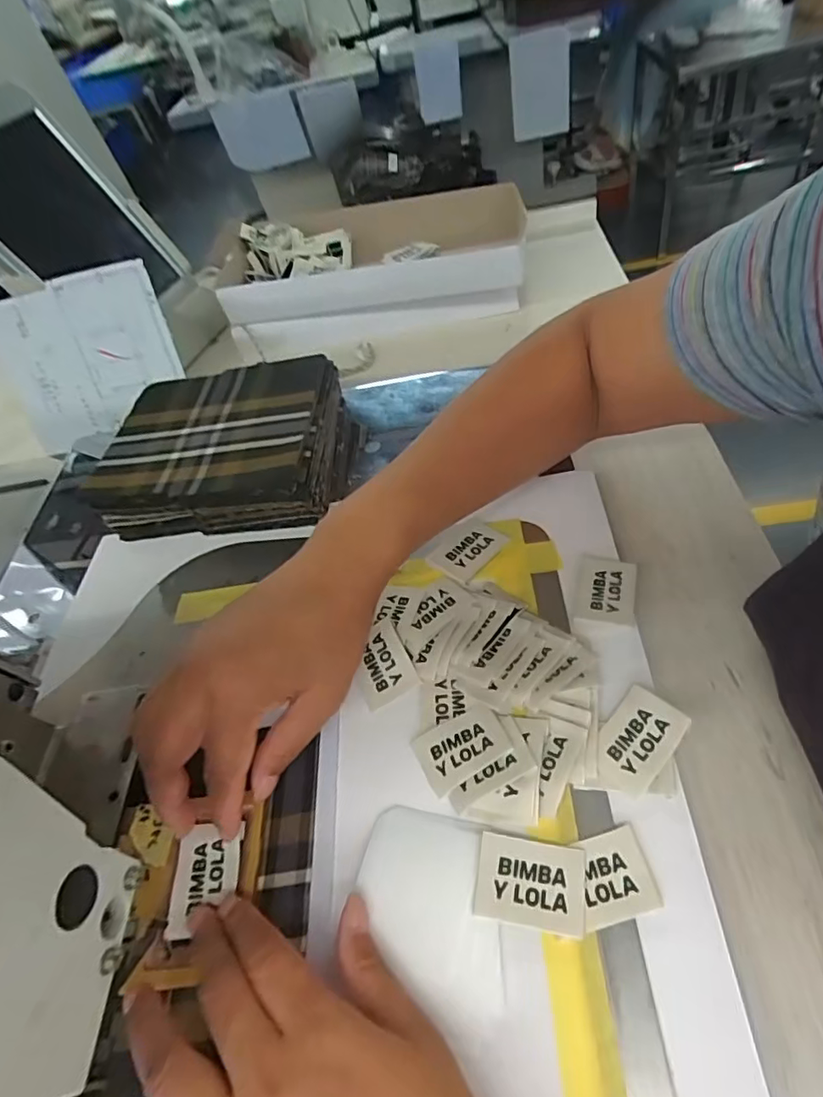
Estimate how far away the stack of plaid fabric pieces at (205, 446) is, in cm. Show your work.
Endpoints: (86, 476), (359, 435)
Real size ≈ 22.7 cm
Size in the image = √((359 - 86)² + (476 - 435)²) = 276 px
Focal length ≈ 530 px
Depth = focal length × real size / size in the image = 530 × 22.7 / 276 = 43.6 cm
